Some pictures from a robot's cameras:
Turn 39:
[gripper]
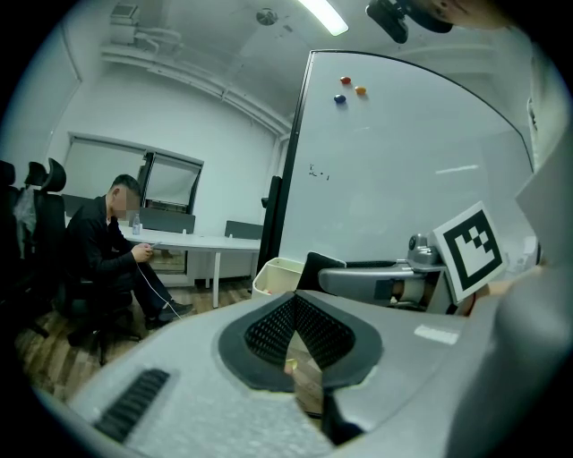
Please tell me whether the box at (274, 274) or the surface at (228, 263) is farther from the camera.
surface at (228, 263)
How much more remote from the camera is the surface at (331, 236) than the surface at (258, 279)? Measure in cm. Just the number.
5
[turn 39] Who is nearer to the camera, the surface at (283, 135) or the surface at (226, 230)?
surface at (226, 230)
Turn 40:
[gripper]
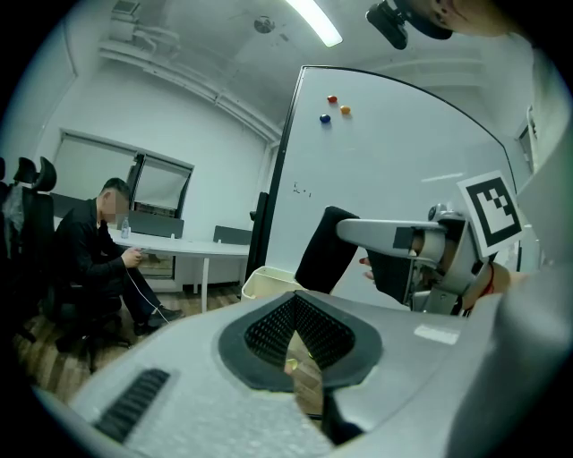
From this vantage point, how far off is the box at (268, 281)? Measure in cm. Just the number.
25
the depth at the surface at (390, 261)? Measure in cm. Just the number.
13
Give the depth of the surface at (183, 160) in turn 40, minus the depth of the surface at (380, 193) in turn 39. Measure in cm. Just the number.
123
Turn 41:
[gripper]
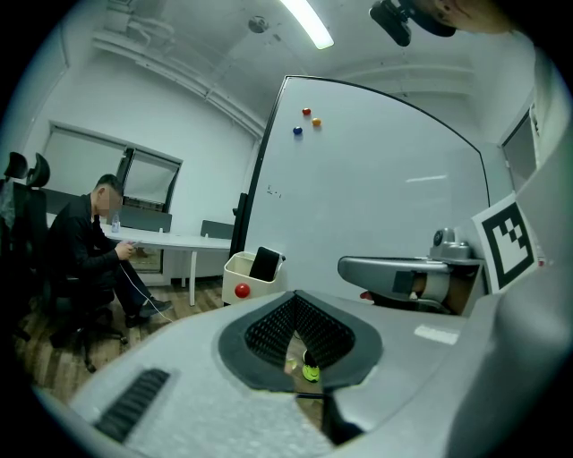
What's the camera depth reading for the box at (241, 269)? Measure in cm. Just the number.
32
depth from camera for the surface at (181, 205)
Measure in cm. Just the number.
163
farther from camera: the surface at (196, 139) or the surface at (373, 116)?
surface at (196, 139)
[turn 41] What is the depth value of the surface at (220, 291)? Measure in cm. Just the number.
183
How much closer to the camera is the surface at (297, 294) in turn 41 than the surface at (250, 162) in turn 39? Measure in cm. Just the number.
202
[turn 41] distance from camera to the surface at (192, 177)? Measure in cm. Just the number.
168
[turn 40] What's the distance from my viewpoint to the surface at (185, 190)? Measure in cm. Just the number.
159
